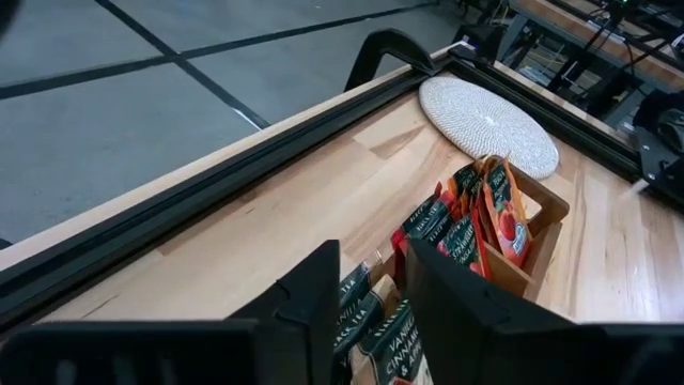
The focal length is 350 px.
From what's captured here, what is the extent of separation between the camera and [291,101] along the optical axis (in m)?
1.91

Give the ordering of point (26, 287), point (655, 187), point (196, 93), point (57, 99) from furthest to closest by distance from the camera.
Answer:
point (196, 93) > point (57, 99) > point (655, 187) > point (26, 287)

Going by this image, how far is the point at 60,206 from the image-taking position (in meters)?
1.09

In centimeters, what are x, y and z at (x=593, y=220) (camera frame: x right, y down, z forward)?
(27.5, 2.7, 37.8)

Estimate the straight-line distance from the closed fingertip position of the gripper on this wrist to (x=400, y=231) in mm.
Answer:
66

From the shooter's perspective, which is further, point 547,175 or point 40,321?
point 547,175

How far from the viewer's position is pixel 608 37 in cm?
136.2

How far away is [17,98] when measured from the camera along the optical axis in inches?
52.45

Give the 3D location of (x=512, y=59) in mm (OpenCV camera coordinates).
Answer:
(1277, -1041, 2610)

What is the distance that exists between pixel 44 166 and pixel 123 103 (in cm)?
44.6

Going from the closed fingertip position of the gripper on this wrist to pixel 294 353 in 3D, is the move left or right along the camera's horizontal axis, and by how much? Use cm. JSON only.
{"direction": "left", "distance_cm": 1.7}

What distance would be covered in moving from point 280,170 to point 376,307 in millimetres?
159

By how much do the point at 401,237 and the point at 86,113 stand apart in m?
1.66

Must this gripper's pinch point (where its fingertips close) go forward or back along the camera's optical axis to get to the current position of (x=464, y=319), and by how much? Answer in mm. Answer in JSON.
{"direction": "back", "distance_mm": 43}

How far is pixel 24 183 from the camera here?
1107mm

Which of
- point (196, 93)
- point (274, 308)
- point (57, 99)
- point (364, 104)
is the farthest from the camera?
point (196, 93)

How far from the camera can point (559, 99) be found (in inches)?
24.99

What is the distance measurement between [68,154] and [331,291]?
60.08 inches

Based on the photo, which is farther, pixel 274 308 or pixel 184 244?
pixel 184 244

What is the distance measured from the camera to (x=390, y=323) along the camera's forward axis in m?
0.14

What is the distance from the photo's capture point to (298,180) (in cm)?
27.7

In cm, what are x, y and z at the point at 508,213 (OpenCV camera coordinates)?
(11.3, 1.2, 23.7)

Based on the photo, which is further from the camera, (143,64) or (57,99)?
(143,64)

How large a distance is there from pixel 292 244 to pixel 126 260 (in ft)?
0.31

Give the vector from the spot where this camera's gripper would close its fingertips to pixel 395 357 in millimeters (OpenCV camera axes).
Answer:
(9, 42, 20)

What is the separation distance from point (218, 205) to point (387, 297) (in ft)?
0.44

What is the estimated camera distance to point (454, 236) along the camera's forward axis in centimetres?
18.4
